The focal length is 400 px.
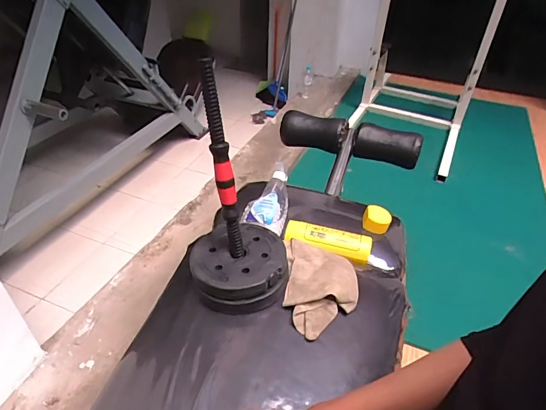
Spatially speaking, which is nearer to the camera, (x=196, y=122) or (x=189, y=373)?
(x=189, y=373)

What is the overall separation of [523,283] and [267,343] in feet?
7.122

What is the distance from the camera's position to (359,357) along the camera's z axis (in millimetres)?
643

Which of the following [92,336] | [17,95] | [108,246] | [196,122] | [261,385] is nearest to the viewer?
[261,385]

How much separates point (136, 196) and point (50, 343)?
43.72 inches

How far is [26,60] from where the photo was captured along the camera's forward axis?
1.611m

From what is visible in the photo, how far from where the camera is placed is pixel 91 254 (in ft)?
6.460

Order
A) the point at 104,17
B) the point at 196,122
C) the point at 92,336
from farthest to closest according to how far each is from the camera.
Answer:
the point at 196,122 > the point at 104,17 > the point at 92,336

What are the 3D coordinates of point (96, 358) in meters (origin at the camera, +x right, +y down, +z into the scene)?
(-0.556, 0.483, 1.253)

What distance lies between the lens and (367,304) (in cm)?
75.8

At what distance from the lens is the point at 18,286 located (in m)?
1.729

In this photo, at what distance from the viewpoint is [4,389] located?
1.147m

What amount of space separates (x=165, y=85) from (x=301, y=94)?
33.63 inches

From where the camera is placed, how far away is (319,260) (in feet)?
2.520

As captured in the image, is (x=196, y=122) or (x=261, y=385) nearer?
(x=261, y=385)

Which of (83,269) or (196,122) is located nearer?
(83,269)

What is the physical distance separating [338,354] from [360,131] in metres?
0.811

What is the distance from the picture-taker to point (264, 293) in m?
0.675

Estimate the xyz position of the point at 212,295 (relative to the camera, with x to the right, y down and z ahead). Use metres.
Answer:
(-0.103, 0.153, 0.671)

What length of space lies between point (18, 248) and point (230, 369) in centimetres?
166.3

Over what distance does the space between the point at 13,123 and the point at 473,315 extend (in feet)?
7.911

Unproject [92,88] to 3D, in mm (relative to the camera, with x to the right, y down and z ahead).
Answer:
(-1156, -744, 2556)

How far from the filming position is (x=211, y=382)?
23.28 inches
